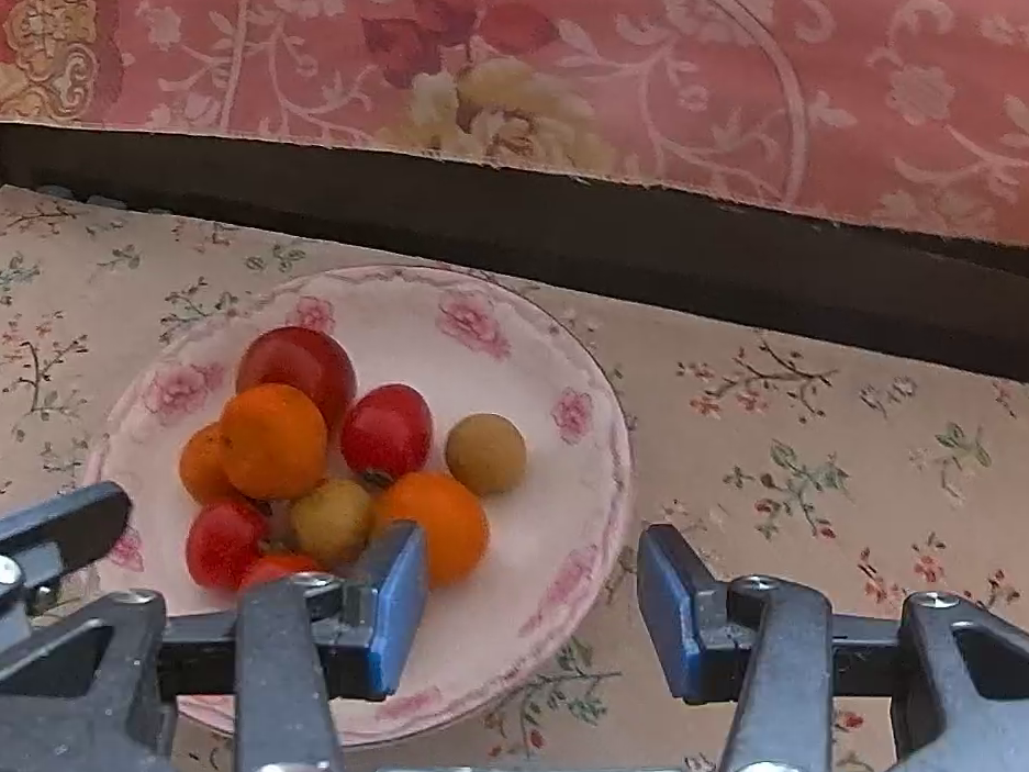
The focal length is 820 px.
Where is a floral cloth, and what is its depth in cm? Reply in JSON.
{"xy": [873, 479], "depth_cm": 26.8}
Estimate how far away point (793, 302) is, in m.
0.314
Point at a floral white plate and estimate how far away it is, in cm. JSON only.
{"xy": [446, 335], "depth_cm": 30.4}
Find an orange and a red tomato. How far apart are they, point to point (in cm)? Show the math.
Orange: pixel (427, 499), depth ≈ 23.6 cm
Red tomato: pixel (305, 359), depth ≈ 26.3 cm
Offset across the image ≈ 6.0 cm
Depth offset = 26.3 - 23.6 = 2.7 cm
Total distance = √(offset across the image² + depth offset²) = √(6.0² + 2.7²) = 6.6 cm
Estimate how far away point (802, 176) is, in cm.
27.9
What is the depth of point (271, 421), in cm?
23.3
